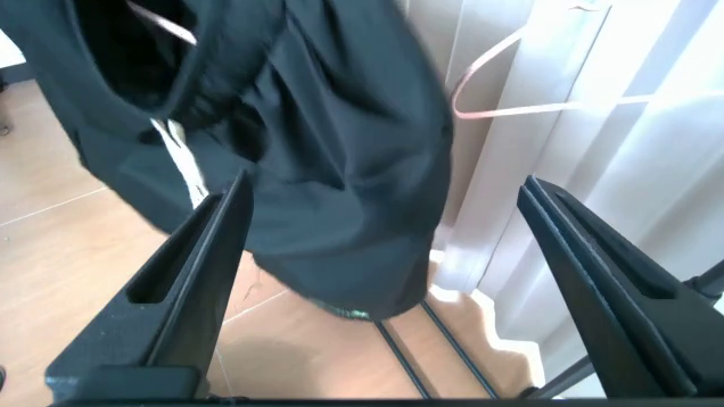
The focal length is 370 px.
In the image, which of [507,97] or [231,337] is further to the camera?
[231,337]

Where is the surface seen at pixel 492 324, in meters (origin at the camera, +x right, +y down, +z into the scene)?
(0.430, 0.400, 1.192)

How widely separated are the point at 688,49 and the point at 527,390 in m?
0.963

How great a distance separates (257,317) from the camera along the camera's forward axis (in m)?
1.199

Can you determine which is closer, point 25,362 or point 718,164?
point 718,164

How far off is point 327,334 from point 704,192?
39.19 inches

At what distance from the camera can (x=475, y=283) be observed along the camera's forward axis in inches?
46.72

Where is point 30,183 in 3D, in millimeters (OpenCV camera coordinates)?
(-1374, -82, 1481)

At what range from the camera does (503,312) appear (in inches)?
43.38

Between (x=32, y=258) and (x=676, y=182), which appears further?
(x=32, y=258)

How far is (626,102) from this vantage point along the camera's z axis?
1.804 ft

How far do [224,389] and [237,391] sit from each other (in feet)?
0.123

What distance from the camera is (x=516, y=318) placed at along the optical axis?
41.54 inches

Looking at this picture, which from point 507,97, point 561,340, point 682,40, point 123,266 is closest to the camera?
point 682,40

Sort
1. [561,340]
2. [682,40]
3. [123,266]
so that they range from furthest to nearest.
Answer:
[123,266]
[561,340]
[682,40]

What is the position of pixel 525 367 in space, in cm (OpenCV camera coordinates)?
(50.5, 50.8, 111.1)

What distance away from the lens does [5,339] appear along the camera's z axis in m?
1.082

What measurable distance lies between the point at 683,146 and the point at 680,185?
6.9cm

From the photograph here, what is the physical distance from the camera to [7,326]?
110.7cm

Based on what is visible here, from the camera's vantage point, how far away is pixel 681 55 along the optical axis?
460 millimetres

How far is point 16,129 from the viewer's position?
1.692 m

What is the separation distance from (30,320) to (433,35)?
1.450m

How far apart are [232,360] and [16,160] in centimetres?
137.1
